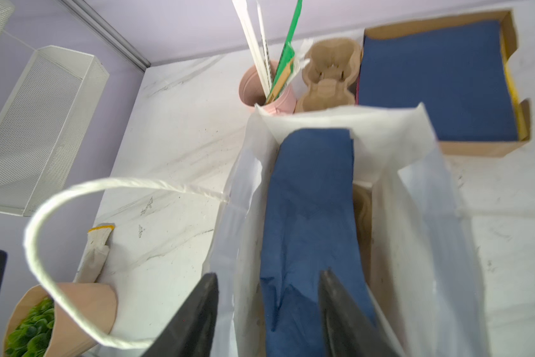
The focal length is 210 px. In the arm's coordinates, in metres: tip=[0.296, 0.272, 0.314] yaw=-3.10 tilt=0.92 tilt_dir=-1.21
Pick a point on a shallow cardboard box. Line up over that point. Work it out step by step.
Shallow cardboard box: pixel (486, 149)
Spot straight below the gripper: (332, 260)
Gap right in the picture ~ 0.231 m
Gap up in the picture ~ 0.138 m
Picture right, in the arm's axes = (cos(yaw), sin(yaw)) = (cos(-3.10), sin(-3.10)) = (-0.999, -0.042)
Picture up, in the arm's axes = (-sin(yaw), cos(yaw)) = (0.042, -0.999)
Move = gap right * picture right + gap up * picture up = 0.231 * (-0.999, -0.042) + 0.138 * (0.042, -0.999) = (-0.225, -0.148) m
Target = tip + move = (0.296, 0.272) + (-0.225, -0.148) = (0.071, 0.124) m
Length of the move = sqrt((-0.225)**2 + (-0.148)**2) = 0.269 m
Lined up before the move (within 0.02 m)? 0.269 >= 0.02, so no
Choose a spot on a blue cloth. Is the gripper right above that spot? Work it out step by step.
Blue cloth: pixel (440, 68)
Spot straight below the gripper: (332, 260)
Gap right in the picture ~ 0.205 m
Gap up in the picture ~ 0.271 m
Picture right, in the arm's axes = (cos(yaw), sin(yaw)) = (cos(-3.10), sin(-3.10)) = (-0.999, -0.042)
Picture up, in the arm's axes = (-sin(yaw), cos(yaw)) = (0.042, -0.999)
Move = gap right * picture right + gap up * picture up = 0.205 * (-0.999, -0.042) + 0.271 * (0.042, -0.999) = (-0.193, -0.279) m
Target = tip + move = (0.296, 0.272) + (-0.193, -0.279) = (0.103, -0.007) m
Length of the move = sqrt((-0.193)**2 + (-0.279)**2) = 0.339 m
Lined up (within 0.02 m)? 0.339 >= 0.02, so no
